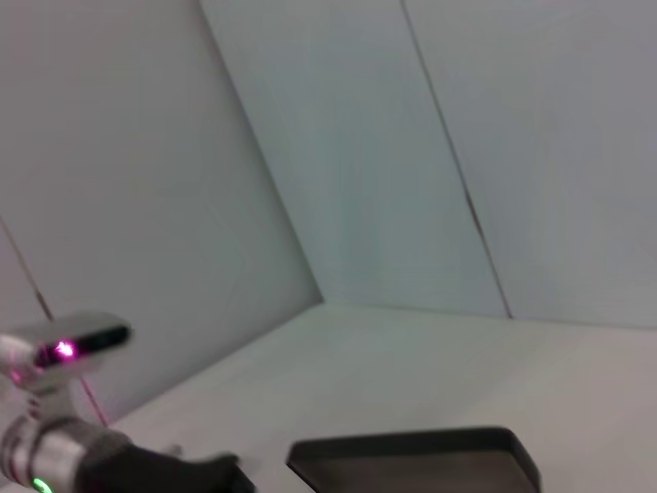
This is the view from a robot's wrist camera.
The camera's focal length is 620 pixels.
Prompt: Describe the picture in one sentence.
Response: Part of a robot arm with a camera on it reaches in from the left of a plain, pale-walled space, with a dark-rimmed tray partly visible at the bottom.

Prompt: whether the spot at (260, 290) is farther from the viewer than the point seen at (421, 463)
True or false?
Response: True.

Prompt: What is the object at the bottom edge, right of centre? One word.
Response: Tray

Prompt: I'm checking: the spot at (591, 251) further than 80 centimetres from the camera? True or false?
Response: False.

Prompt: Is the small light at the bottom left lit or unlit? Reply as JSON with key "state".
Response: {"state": "lit"}

